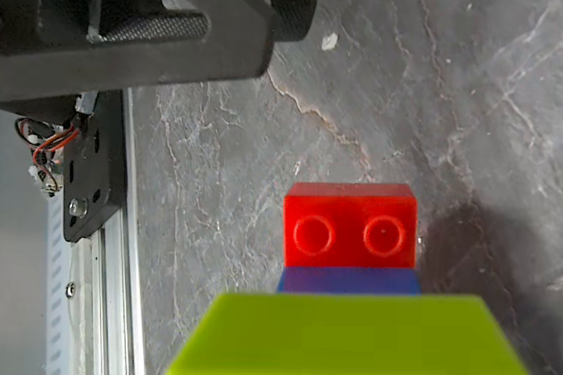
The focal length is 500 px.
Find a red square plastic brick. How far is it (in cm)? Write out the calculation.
Position in the image: (347, 222)
Edge pixels: (283, 224), (415, 226)
Size in the image = sqrt((415 - 283)^2 + (226 - 224)^2) = 132 px
Physical size ≈ 3.1 cm
Depth = focal length * physical size / size in the image = 500 * 3.1 / 132 = 11.7 cm
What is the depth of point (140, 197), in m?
0.279
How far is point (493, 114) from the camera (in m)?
0.138
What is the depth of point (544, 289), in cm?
12.2
